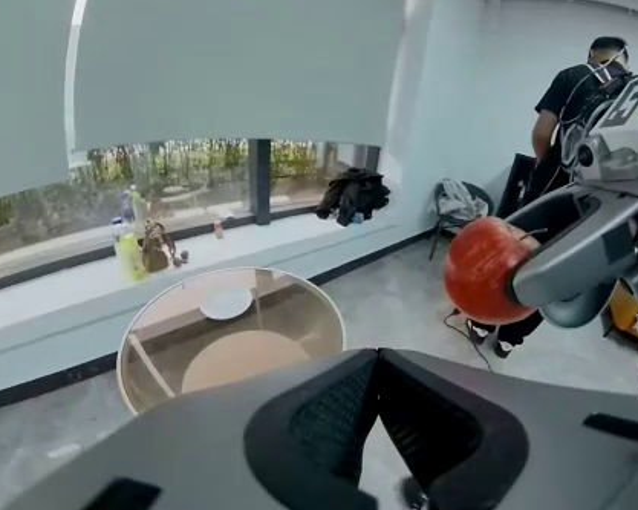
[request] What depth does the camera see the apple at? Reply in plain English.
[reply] I'd say 0.11 metres.
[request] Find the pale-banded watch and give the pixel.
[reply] I can't answer that: there isn't a pale-banded watch in the photo.
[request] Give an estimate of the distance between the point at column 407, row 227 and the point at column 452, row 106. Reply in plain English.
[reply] Approximately 1.30 metres.
